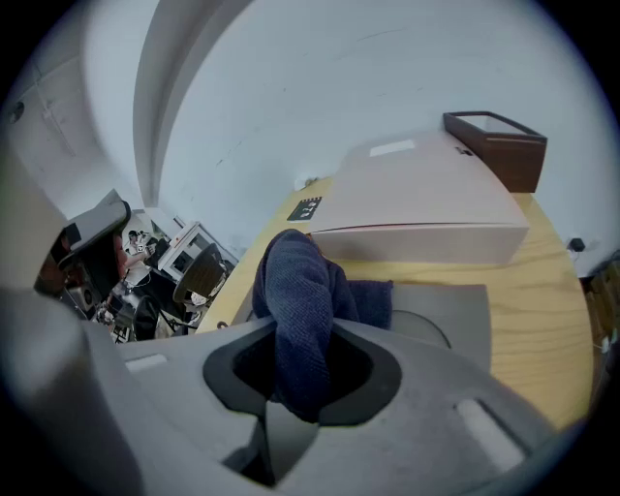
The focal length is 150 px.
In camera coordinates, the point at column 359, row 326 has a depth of 0.082 m.
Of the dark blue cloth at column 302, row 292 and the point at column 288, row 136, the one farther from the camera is the point at column 288, row 136.
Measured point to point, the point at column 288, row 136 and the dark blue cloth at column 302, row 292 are 0.480 m apart.
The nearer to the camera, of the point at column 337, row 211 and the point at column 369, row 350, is the point at column 369, row 350.
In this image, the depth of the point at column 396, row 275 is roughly 0.154 m.
